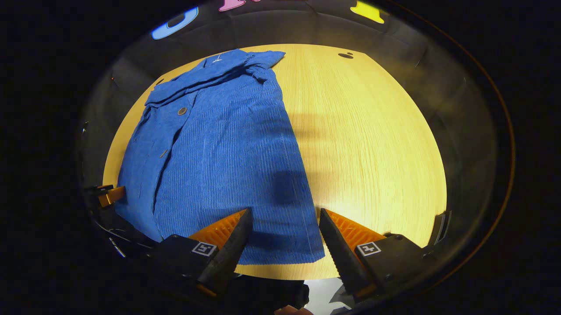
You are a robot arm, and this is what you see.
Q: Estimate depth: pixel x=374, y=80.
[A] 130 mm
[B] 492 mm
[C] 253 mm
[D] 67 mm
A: [C]
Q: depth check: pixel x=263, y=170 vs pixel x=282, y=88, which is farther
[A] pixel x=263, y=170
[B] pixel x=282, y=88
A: [B]
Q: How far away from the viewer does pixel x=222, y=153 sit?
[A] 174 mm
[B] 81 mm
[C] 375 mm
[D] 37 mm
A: [A]
